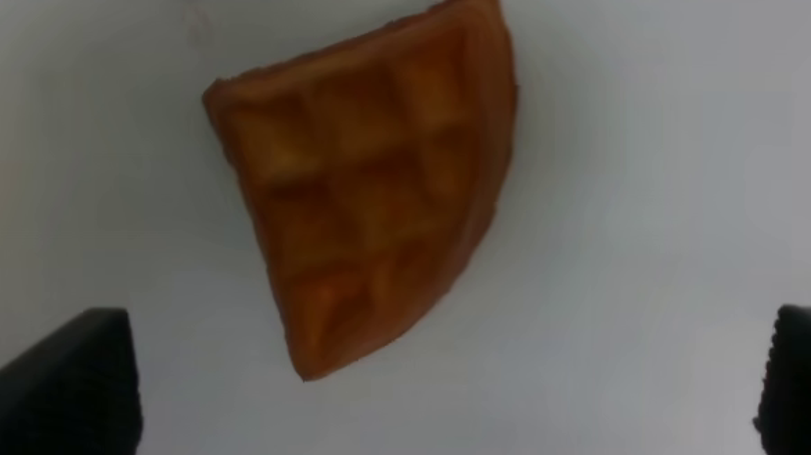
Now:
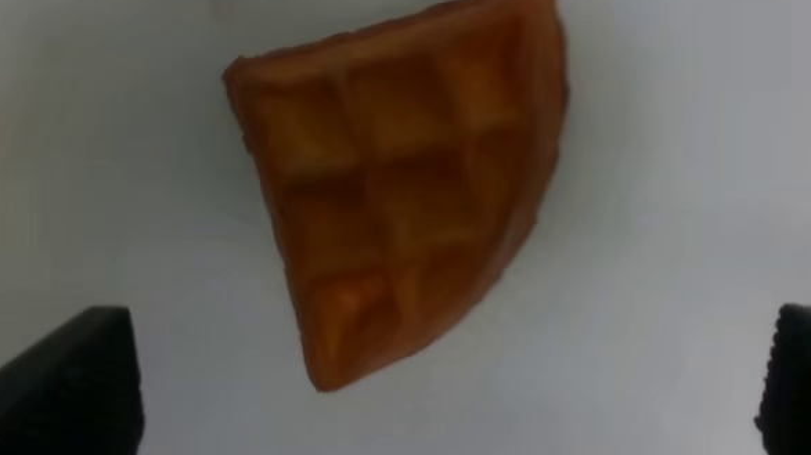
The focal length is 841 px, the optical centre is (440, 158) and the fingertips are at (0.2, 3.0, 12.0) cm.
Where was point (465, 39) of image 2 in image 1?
[418, 49]
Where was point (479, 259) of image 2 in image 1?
[442, 250]
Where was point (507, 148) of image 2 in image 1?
[461, 145]
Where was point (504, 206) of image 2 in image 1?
[461, 199]
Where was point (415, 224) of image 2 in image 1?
[383, 220]
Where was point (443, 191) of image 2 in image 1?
[406, 188]
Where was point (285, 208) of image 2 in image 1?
[264, 211]
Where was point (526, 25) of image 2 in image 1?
[471, 34]
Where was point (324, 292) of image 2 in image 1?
[304, 289]
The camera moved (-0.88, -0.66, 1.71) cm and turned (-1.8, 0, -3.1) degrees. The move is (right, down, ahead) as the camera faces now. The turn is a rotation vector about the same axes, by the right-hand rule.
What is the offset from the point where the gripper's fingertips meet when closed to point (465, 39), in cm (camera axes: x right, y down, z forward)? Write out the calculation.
Same point in image 1: (418, 49)
Lens distortion: small
With the camera's turn undone = (418, 49) rotated by (1.8, 0, 3.1) degrees = (425, 21)
Parallax in x = 425 - 465 = -40 px
Pixels from centre = 425 - 440 = -15 px
Depth = (focal length * move right - pixels from centre * move ahead) / parallax = (841 * (-0.88) - (-15) * 1.71) / (-40) = (-740.08 - (-25.65)) / (-40) = -714.43 / (-40) = 17.9 cm
Right of the camera = (x - centre x) * depth / focal length = (465 - 440) * 17.9 / 841 = 0.5 cm
Down from the camera = (y - centre y) * depth / focal length = (39 - 158) * 17.9 / 841 = -2.5 cm
From the fingertips = (right, down, depth) - fingertips = (0.5, -2.5, 17.9) - (0.2, 3.0, 12.0) = (0.3, -5.5, 5.9) cm
Is that point where the fingertips would close? no
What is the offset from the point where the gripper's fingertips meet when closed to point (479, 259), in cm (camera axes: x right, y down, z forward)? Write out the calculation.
Same point in image 1: (442, 250)
Lens distortion: small
With the camera's turn undone = (442, 250) rotated by (1.8, 0, 3.1) degrees = (438, 223)
Parallax in x = 438 - 479 = -41 px
Pixels from centre = 438 - 440 = -2 px
Depth = (focal length * move right - pixels from centre * move ahead) / parallax = (841 * (-0.88) - (-2) * 1.71) / (-41) = (-740.08 - (-3.42)) / (-41) = -736.66 / (-41) = 18.0 cm
Right of the camera = (x - centre x) * depth / focal length = (479 - 440) * 18.0 / 841 = 0.8 cm
Down from the camera = (y - centre y) * depth / focal length = (259 - 158) * 18.0 / 841 = 2.2 cm
From the fingertips = (right, down, depth) - fingertips = (0.8, 2.2, 18.0) - (0.2, 3.0, 12.0) = (0.6, -0.8, 6.0) cm
Is that point where the fingertips would close? no
